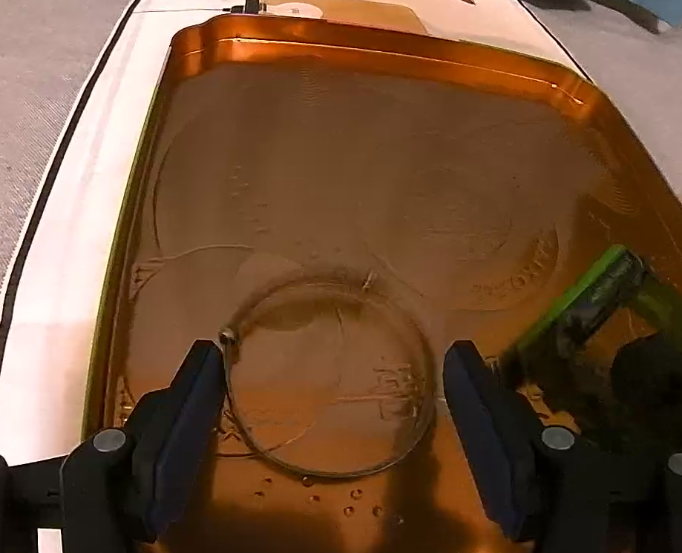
How far is the spot at pixel [208, 25] from the spot at pixel [496, 349], in inches? Leave out the unit. 8
Ranking the spot at pixel [274, 499] and the spot at pixel [556, 222] by distance from the camera, which comes out farther? spot at pixel [556, 222]
How far away from the viewer does the spot at pixel [392, 254] sit, in inches? Leave out the unit. 6
